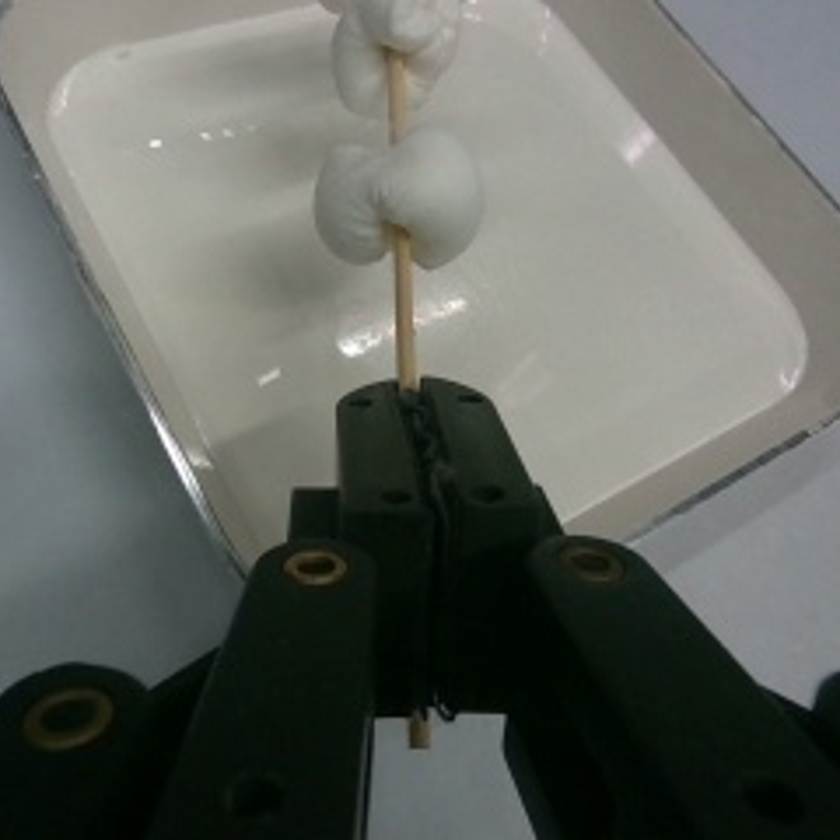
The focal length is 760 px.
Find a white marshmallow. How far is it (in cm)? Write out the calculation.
Location: (404, 183)
Edge pixels: (316, 199), (481, 199)
Span in the image = 481 - 316 = 165 px
True span ≈ 2.1 cm
Depth = focal length · true span / span in the image = 760 · 2.1 / 165 = 9.7 cm
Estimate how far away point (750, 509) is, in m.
0.150
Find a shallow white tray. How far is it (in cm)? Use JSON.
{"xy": [663, 309], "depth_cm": 16.3}
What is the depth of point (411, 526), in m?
0.077
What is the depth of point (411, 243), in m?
0.099
